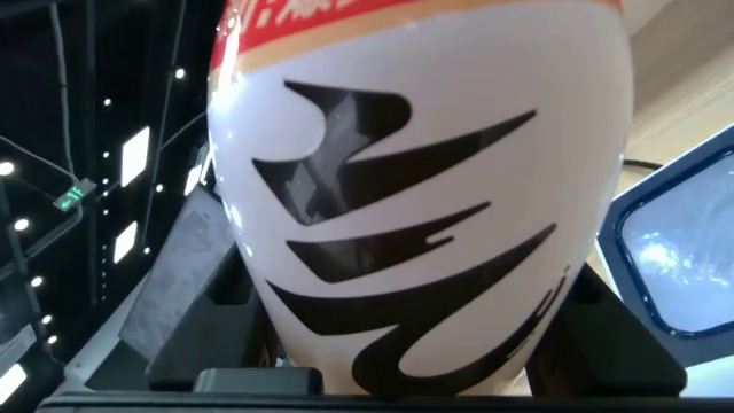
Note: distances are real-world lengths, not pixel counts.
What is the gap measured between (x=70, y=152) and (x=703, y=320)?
3.431 meters

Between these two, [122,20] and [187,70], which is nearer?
[122,20]

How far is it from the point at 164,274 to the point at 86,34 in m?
2.447

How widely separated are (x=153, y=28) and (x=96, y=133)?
90.1 cm

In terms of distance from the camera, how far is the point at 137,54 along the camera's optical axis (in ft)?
9.118

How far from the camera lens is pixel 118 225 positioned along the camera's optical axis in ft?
11.520

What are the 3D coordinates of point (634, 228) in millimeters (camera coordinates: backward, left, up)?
(-178, -129, -11)

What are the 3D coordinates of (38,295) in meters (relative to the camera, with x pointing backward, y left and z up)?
(-3.050, 2.665, -0.726)

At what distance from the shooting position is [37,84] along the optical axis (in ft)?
7.465

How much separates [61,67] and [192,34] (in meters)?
1.091

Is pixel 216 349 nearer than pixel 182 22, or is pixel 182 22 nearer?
pixel 216 349

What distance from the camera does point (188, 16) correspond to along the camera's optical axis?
9.952 ft

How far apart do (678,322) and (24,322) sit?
4.180 m

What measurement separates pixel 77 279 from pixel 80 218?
2.204 feet

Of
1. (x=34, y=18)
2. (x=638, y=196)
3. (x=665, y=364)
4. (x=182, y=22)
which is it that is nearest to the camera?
(x=665, y=364)

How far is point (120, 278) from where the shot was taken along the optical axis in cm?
373.0

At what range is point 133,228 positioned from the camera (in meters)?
3.711

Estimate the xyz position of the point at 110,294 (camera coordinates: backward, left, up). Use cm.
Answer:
(-367.5, 250.3, -86.5)

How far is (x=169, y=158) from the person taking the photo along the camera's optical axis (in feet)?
12.100

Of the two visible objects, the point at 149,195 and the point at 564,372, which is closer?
the point at 564,372

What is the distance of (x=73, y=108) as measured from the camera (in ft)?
8.363

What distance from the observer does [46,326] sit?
10.625ft

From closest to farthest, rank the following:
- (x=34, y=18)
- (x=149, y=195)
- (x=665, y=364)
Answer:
1. (x=665, y=364)
2. (x=34, y=18)
3. (x=149, y=195)
